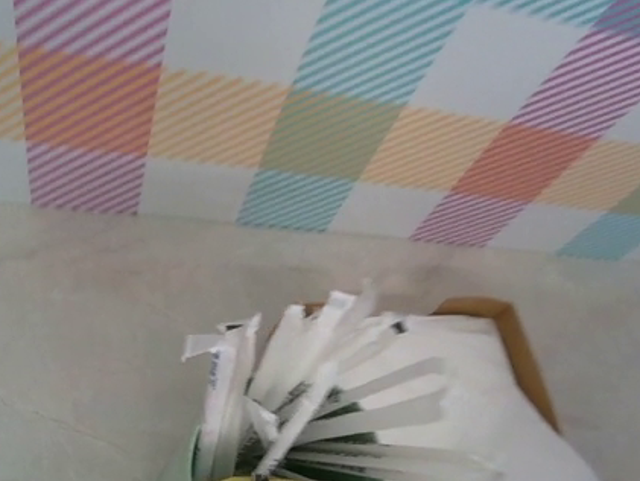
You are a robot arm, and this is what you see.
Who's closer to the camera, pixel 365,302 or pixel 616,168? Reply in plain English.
That's pixel 365,302.

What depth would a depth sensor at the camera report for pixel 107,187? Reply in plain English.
Its depth is about 18.8 in.

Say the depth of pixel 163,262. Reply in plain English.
19.5 in from the camera.

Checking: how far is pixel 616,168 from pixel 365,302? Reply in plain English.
My estimate is 14.6 in.

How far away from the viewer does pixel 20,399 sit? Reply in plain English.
Roughly 15.6 in from the viewpoint.

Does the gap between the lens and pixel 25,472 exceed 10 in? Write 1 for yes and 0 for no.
1

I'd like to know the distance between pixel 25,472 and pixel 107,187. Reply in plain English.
I'd say 8.9 in.

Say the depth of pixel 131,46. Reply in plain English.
Maybe 14.5 in.

